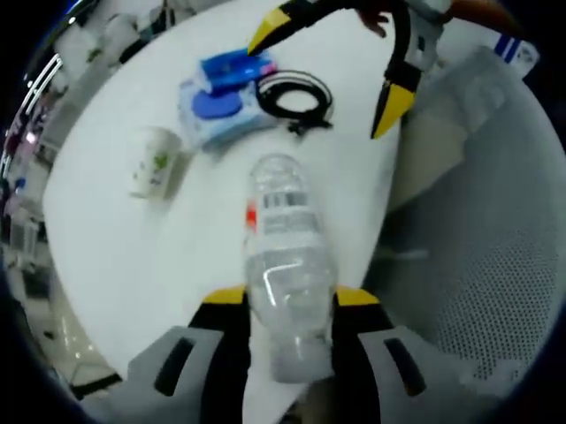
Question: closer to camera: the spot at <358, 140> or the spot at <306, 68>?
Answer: spot at <358, 140>

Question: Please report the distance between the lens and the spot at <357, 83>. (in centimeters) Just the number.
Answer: 26.6

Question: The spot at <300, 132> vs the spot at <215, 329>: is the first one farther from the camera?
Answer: Yes.

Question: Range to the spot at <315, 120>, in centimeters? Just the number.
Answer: 22.6

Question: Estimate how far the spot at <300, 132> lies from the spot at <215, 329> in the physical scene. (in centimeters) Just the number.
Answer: 21.5

